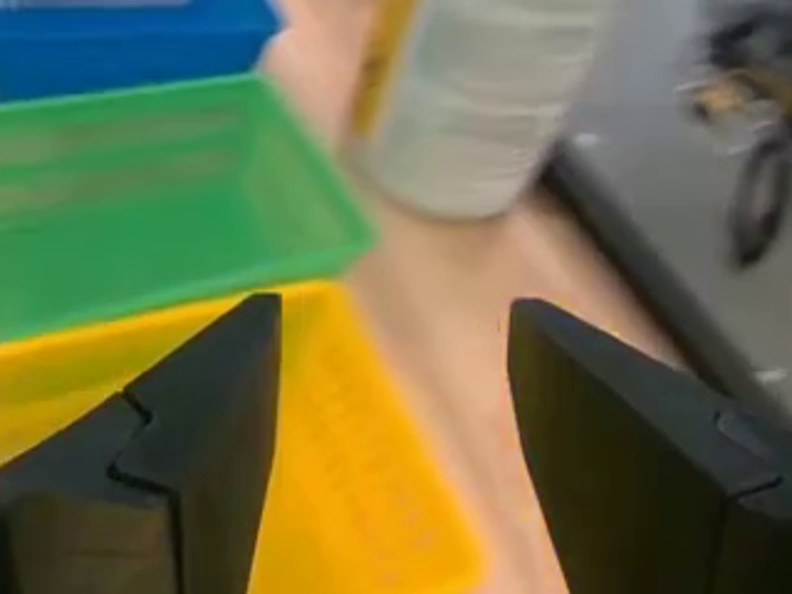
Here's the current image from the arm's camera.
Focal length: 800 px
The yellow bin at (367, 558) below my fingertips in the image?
Yes.
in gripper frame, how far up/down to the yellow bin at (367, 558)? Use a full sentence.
In the tool frame, the vertical correction needed to align with the yellow bin at (367, 558) is 14.9 cm down.
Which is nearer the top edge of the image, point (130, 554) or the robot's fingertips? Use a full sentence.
The robot's fingertips are nearer the top of the image than point (130, 554).
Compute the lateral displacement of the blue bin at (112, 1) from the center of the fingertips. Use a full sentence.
The sideways correction needed to align the end effector with the blue bin at (112, 1) is 14.3 cm to the left.
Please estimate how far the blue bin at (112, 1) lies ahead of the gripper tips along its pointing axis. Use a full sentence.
In the pointing direction, the distance still to close between the jaws and the blue bin at (112, 1) is 38.6 cm.
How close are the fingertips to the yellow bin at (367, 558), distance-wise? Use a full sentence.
The separation between the fingertips and the yellow bin at (367, 558) measures 18.3 cm.
